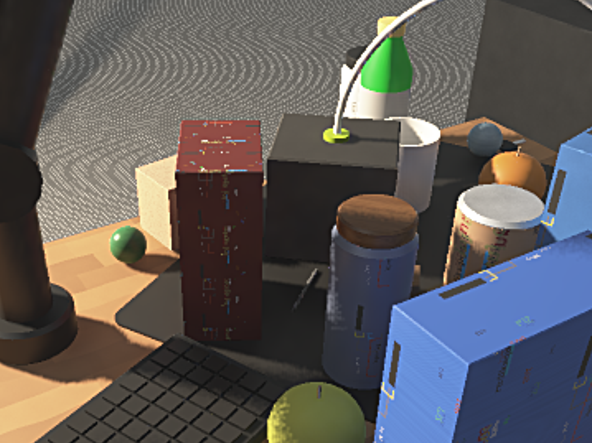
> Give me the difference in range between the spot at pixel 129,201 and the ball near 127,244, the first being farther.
Approximately 202.4 cm
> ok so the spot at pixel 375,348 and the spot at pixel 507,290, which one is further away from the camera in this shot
The spot at pixel 375,348
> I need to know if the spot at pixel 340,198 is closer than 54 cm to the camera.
Nope
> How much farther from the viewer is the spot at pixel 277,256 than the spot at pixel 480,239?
Approximately 12.8 cm
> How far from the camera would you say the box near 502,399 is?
Approximately 43.1 cm
